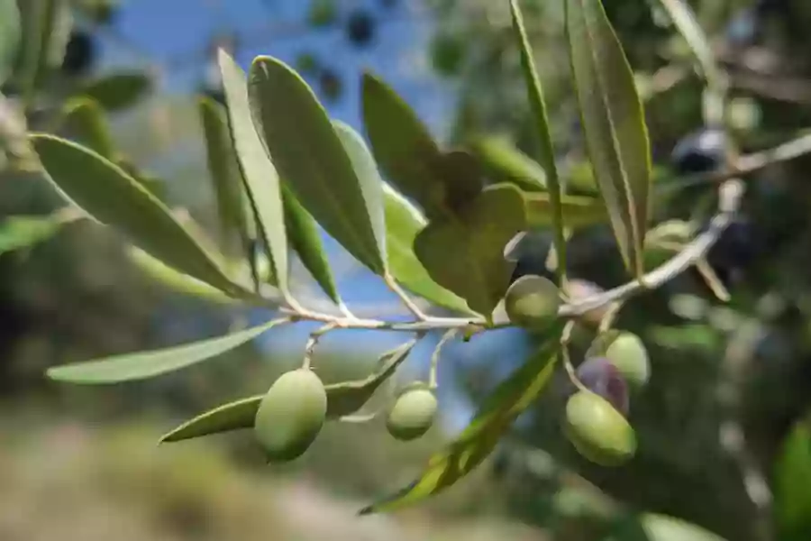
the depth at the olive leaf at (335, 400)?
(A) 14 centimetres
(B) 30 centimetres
(B)
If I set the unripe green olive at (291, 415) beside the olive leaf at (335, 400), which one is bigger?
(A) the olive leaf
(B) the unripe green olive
(A)
